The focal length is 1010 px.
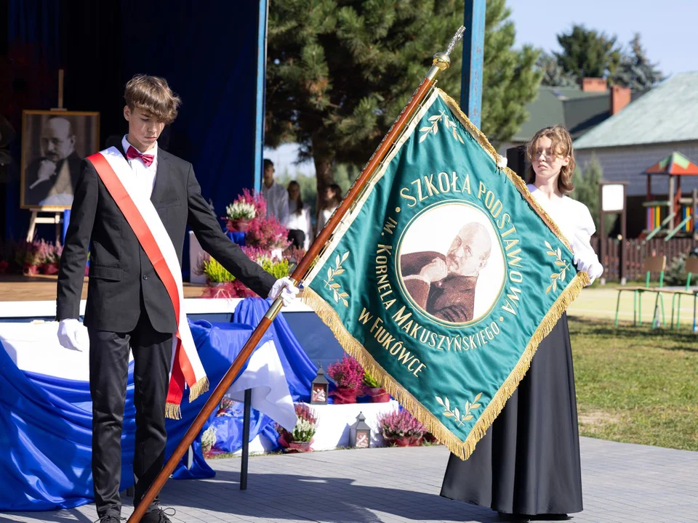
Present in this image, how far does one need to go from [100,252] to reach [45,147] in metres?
9.13

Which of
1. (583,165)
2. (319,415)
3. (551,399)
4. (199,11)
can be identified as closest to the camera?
(551,399)

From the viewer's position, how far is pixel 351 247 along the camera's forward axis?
446 cm

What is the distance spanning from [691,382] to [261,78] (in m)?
5.55

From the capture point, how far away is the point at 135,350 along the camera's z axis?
4.33m

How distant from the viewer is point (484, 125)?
20234 millimetres

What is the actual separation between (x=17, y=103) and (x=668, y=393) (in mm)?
9255

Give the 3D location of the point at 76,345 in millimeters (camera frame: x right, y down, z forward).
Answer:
(-1080, 333, 4016)

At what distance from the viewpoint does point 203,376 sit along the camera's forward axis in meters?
4.67

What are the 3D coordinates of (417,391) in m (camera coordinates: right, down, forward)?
(0.31, 0.59, 4.55)

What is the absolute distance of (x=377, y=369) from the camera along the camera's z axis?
4.53m

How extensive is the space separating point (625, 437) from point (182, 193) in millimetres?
4662

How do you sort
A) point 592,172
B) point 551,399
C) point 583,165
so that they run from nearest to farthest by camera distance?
point 551,399, point 592,172, point 583,165

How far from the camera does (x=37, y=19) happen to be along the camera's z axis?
1394cm

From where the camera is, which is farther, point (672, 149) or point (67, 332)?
point (672, 149)

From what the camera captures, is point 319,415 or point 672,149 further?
point 672,149

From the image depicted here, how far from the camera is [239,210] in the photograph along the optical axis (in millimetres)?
8602

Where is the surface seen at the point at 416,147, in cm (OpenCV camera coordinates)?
(30, -52, 457)

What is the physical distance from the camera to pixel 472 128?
469 centimetres

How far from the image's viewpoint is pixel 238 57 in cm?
1118

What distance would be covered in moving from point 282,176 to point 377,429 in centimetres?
3930

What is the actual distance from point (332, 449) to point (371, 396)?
0.53 meters

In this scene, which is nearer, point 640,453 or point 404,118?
point 404,118
